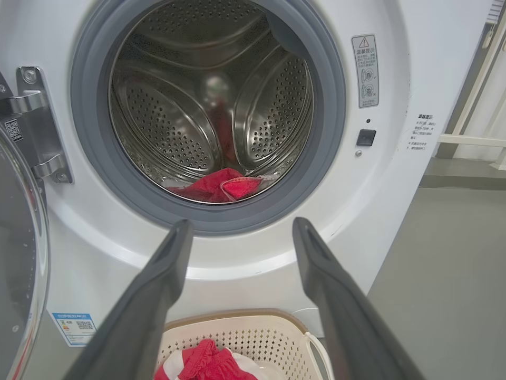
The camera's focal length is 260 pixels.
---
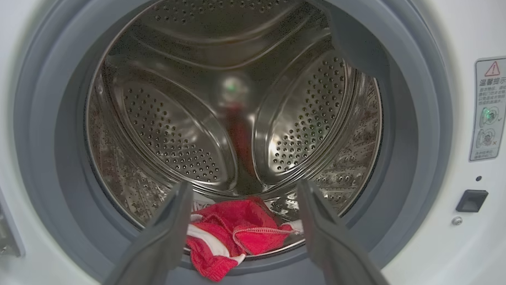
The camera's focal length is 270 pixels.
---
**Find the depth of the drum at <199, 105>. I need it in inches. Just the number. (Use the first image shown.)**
26.1

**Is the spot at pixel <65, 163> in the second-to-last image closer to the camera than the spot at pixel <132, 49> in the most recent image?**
Yes

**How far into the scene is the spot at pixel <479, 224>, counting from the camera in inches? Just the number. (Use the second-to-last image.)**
42.9

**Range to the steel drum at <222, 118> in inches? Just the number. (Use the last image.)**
22.4

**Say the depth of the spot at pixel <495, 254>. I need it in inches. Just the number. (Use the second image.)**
9.6

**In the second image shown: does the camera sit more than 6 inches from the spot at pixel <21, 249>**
Yes

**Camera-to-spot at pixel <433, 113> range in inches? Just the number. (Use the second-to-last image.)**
13.2

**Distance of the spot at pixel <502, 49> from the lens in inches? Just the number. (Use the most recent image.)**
7.4

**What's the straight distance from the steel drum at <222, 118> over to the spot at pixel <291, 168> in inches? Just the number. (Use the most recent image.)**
7.8

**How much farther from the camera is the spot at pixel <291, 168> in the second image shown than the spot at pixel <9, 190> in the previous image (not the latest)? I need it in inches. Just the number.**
17.5

